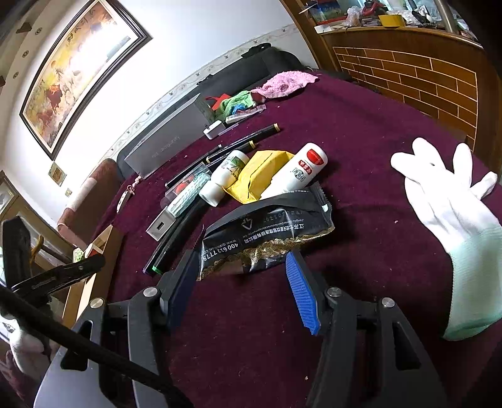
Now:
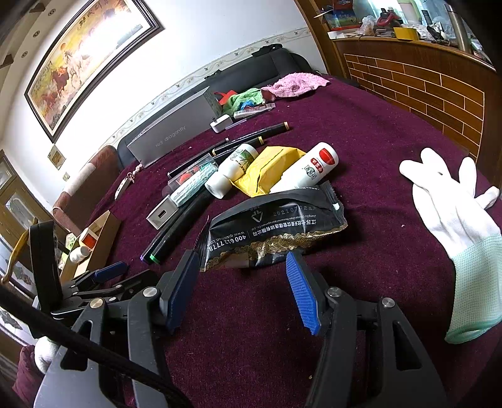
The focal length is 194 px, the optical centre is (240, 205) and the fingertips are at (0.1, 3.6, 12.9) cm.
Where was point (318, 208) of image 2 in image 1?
[306, 211]
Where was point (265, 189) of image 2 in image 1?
[256, 194]
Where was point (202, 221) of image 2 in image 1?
[199, 230]
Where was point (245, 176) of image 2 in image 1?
[237, 183]
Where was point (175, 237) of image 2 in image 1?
[174, 248]
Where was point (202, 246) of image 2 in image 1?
[198, 254]
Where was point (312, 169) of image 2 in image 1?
[300, 171]
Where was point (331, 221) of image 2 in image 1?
[320, 223]
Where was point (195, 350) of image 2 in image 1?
[200, 354]
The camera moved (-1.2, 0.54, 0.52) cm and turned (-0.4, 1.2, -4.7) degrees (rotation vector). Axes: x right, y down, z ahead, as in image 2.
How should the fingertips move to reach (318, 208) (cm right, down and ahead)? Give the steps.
Same point in image 1: (306, 211)
Lens distortion: too large to triangulate
Depth ≈ 13.6 cm
Right of the camera ≈ 5.8 cm
Down from the camera ≈ 0.2 cm
Offset = (right, down, depth) − fingertips = (5.8, 0.2, 13.6) − (0.1, 3.6, 12.9) = (5.7, -3.4, 0.7) cm
Would the fingertips close on that exact spot? no
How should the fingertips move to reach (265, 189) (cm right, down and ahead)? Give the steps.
Same point in image 1: (256, 194)
Lens distortion: small
With the camera's turn undone = (256, 194) rotated by (0.4, -1.2, 4.7) degrees = (253, 194)
Shift in x = 253 − 265 = -12 px
Pixels from centre = 253 − 240 = 13 px
Depth = (focal length × move right − pixels from centre × move ahead) / shift = (194 × (-1.2) − 13 × 0.52) / (-12) = (-232.8 − 6.76) / (-12) = -239.56 / (-12) = 20.0 cm
Right of the camera = (x − centre x) × depth / focal length = (265 − 240) × 20.0 / 194 = 2.6 cm
Down from the camera = (y − centre y) × depth / focal length = (189 − 205) × 20.0 / 194 = -1.6 cm
Offset = (right, down, depth) − fingertips = (2.6, -1.6, 20.0) − (0.1, 3.6, 12.9) = (2.5, -5.2, 7.1) cm
Would the fingertips close on that exact spot? no
